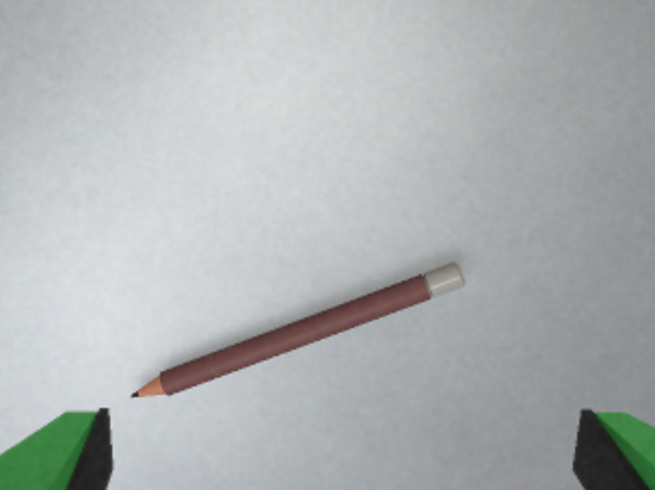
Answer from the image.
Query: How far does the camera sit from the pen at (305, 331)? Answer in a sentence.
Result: Along the camera's viewing axis, the pen at (305, 331) is 22.3cm out.
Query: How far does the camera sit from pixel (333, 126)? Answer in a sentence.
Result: Along the camera's viewing axis, pixel (333, 126) is 20.8cm out.
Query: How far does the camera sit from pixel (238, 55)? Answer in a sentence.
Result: Along the camera's viewing axis, pixel (238, 55) is 19.9cm out.
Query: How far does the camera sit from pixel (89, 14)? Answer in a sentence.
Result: Along the camera's viewing axis, pixel (89, 14) is 19.3cm out.
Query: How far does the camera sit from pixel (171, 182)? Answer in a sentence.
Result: Along the camera's viewing axis, pixel (171, 182) is 21.2cm out.
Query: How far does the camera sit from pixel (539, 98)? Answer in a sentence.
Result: Along the camera's viewing axis, pixel (539, 98) is 20.7cm out.
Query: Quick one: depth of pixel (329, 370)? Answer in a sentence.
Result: Pixel (329, 370) appears at a camera distance of 23.8cm.
